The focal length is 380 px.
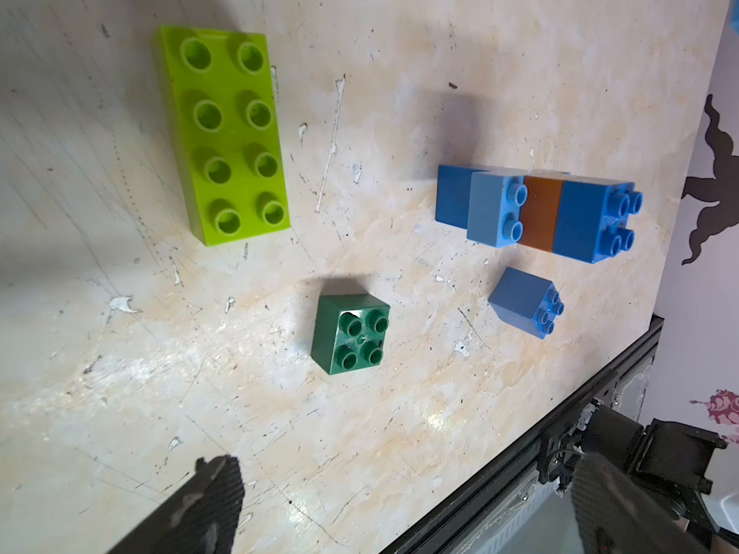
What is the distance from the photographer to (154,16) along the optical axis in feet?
0.41

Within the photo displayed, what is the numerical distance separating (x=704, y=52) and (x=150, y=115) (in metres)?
0.64

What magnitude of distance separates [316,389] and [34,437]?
108 mm

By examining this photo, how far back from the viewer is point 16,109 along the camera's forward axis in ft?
0.37

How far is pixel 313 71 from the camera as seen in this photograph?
15.9 centimetres

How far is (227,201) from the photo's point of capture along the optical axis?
0.13 m

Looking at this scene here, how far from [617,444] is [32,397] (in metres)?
0.51

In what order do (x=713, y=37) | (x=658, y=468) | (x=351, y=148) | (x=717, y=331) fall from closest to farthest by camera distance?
(x=351, y=148) < (x=658, y=468) < (x=713, y=37) < (x=717, y=331)

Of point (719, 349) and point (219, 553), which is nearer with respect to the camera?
point (219, 553)

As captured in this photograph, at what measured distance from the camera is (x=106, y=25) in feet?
0.39

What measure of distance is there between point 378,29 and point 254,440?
7.59 inches

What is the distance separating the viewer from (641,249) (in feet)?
1.56

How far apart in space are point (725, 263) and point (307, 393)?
718 mm

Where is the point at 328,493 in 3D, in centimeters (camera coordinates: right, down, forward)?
(-2.3, 12.2, 23.2)

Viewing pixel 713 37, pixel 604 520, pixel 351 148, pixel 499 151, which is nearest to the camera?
pixel 604 520

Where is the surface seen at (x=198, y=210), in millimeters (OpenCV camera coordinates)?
(-57, -21, 131)

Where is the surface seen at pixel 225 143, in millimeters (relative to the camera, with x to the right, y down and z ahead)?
(-47, -42, 129)

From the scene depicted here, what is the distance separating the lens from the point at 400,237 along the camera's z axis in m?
0.21

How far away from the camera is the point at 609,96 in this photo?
12.49 inches

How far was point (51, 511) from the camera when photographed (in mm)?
148

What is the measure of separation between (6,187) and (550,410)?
1.531 ft

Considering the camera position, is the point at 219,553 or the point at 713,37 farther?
the point at 713,37

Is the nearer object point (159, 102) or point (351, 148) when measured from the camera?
point (159, 102)
